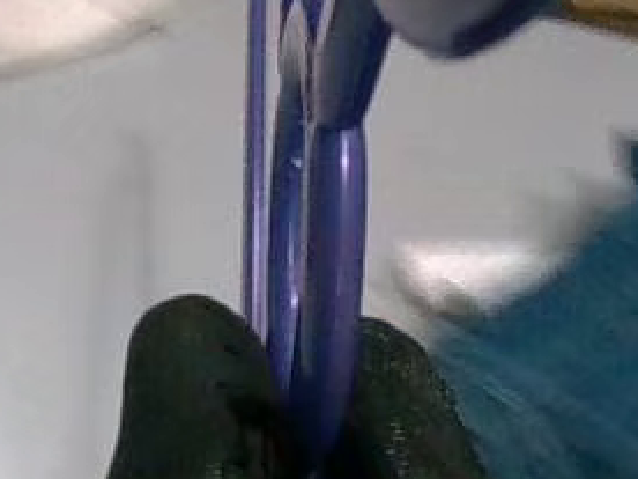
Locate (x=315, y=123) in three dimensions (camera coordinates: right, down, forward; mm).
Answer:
(0, -9, 71)

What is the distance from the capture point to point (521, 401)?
0.849 ft

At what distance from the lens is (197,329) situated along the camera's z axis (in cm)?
8.0

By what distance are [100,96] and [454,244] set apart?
171 mm

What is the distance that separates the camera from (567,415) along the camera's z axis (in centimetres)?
25.4

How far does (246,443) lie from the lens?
67 mm

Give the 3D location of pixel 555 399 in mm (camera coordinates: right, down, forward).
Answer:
(63, 43, 259)

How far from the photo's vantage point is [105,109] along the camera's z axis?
1.353 feet

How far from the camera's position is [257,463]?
6.6 centimetres

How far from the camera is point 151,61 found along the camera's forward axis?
1.521 feet

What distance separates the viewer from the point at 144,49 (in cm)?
47.1

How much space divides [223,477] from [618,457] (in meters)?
0.206

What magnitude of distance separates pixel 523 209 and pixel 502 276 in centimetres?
6.2

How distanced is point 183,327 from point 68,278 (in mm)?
241

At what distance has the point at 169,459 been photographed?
0.065 metres

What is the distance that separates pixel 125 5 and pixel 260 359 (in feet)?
1.485

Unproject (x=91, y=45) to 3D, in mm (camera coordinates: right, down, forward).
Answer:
(-114, -97, 461)
